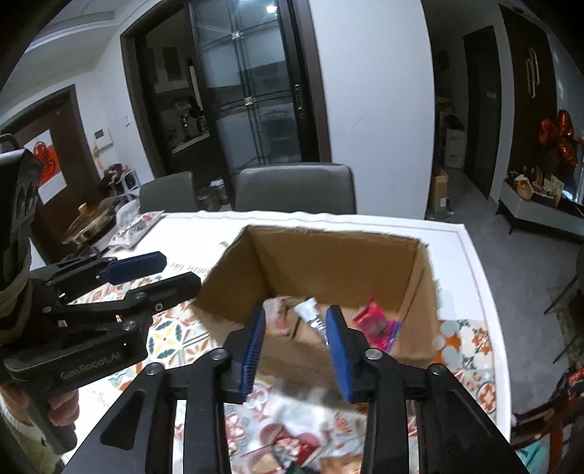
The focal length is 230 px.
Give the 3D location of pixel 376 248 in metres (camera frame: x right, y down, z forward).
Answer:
(0.098, -0.003, 0.260)

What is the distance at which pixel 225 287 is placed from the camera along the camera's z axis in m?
0.271

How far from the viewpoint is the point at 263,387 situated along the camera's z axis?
0.900 feet

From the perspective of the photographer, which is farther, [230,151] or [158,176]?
[158,176]

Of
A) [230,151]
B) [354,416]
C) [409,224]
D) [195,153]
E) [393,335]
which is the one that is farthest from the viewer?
[195,153]

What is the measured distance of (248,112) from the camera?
1266mm

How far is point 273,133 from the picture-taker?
1329 mm

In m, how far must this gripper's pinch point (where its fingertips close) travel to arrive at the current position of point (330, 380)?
0.143

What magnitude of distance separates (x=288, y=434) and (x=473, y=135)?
349.8cm

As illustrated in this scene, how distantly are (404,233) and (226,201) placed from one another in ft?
7.148

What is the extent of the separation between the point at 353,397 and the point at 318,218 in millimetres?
536

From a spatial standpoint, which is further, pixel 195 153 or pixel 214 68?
pixel 195 153

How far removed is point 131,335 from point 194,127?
3.366 meters

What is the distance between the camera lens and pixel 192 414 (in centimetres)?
5.0

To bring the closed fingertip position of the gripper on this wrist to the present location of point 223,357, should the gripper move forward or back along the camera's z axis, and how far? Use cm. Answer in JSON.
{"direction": "back", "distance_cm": 5.1}

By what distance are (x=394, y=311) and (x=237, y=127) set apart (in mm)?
1514

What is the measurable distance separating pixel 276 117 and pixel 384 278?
1.332 m

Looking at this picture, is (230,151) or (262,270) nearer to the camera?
(262,270)

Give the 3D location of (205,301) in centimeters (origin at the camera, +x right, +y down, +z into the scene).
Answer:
(-10.0, 5.6, 23.1)

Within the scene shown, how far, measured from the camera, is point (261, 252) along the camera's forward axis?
330mm

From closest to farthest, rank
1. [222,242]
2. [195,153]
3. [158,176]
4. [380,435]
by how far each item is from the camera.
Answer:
1. [380,435]
2. [222,242]
3. [158,176]
4. [195,153]

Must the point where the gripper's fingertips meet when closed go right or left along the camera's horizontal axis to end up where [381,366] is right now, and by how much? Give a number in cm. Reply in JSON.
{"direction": "right", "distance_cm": 3.1}

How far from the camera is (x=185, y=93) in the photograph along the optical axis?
7.236 ft

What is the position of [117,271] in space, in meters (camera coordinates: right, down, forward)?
(-0.136, 0.016, 0.132)

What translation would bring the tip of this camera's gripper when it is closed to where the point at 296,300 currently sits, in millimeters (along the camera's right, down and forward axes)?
(0, 46, 242)

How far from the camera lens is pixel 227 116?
1310mm

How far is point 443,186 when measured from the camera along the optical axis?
1126mm
